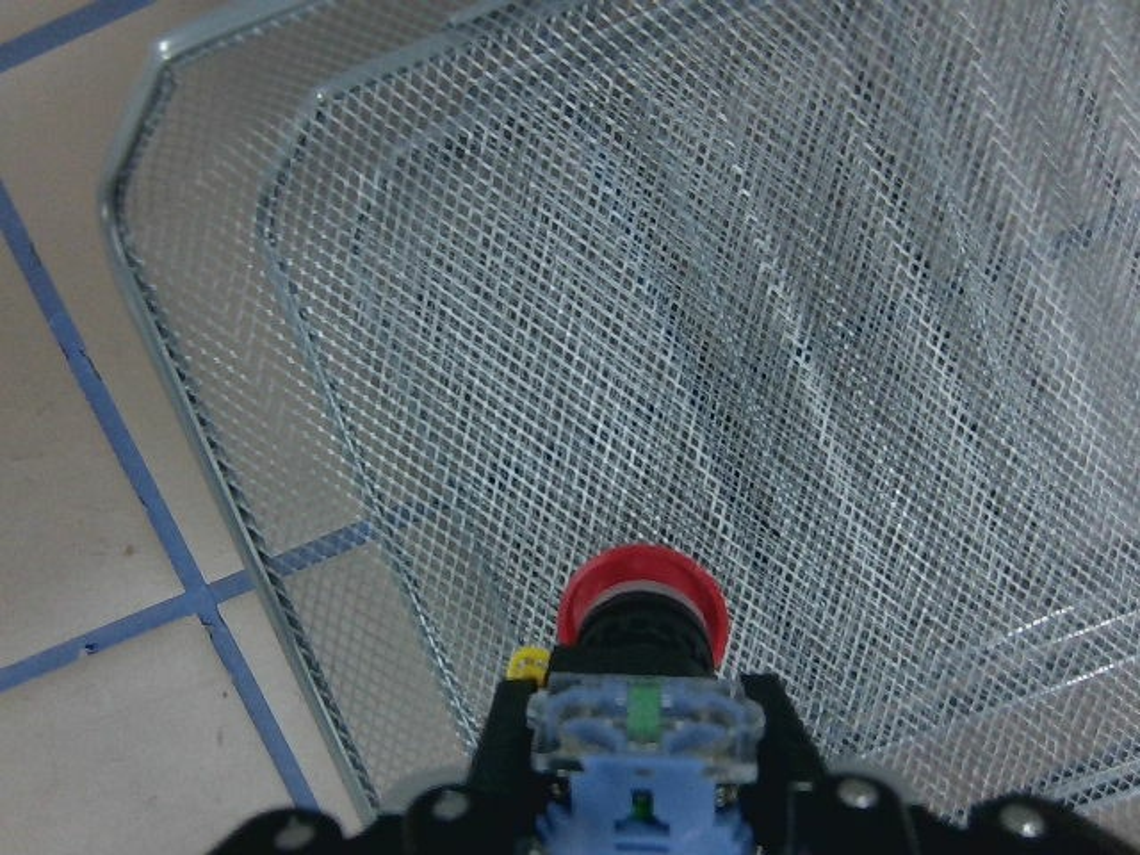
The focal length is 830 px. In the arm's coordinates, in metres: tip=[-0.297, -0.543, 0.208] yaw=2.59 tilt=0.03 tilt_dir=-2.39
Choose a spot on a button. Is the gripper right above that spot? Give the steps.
Button: pixel (640, 624)
Where the gripper would land: (634, 725)
Offset right in the image ≈ 0.003 m
Offset up in the image ≈ 0.017 m
Image right, in the arm's axes = (cos(yaw), sin(yaw)) = (cos(2.59), sin(2.59)) = (-0.852, 0.524)
Image up, in the arm's axes = (-sin(yaw), cos(yaw)) = (-0.524, -0.852)
Move = offset right · image right + offset up · image up = 0.003 · (-0.852, 0.524) + 0.017 · (-0.524, -0.852) = (-0.011, -0.013) m
Goal = tip + move = (-0.297, -0.543) + (-0.011, -0.013) = (-0.308, -0.556) m
Length of the move = √((-0.011)² + (-0.013)²) = 0.017 m
Lined up (within 0.02 m)? 0.017 < 0.02, so yes
